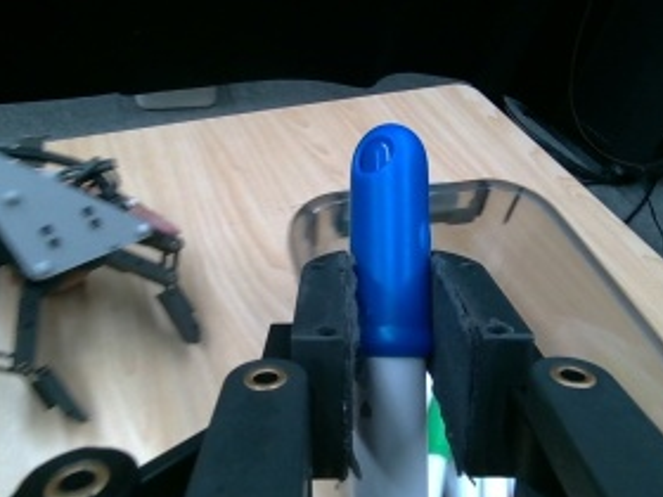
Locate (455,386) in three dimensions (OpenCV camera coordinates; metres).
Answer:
(0.021, 0.023, 0.084)

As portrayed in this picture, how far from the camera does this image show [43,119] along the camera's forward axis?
1490 millimetres

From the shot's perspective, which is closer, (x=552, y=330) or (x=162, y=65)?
(x=552, y=330)

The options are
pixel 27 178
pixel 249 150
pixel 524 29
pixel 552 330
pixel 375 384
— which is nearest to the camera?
pixel 375 384

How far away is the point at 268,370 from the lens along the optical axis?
7.0 centimetres

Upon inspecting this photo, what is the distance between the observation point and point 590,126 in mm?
1587

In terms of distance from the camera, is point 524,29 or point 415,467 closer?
point 415,467

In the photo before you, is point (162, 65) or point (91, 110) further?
point (91, 110)

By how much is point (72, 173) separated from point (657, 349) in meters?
0.301

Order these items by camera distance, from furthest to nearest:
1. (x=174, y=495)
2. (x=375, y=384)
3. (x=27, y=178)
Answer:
1. (x=27, y=178)
2. (x=375, y=384)
3. (x=174, y=495)

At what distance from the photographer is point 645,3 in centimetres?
134.9

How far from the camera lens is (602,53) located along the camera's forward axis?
1462mm

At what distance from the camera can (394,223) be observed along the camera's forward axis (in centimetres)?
11.5

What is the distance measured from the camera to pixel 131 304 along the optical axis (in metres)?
0.374

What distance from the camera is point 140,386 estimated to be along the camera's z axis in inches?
13.09

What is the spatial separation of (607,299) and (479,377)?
0.743ft

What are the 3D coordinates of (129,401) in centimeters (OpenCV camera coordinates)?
(-12.7, 9.6, 32.5)

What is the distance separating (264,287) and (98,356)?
123mm

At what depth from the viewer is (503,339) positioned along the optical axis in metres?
0.074

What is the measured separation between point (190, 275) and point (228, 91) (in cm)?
139.0

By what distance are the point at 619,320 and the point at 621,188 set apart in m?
1.639

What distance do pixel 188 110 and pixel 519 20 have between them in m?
1.010

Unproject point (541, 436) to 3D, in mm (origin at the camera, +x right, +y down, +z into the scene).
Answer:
(27, 24, 65)
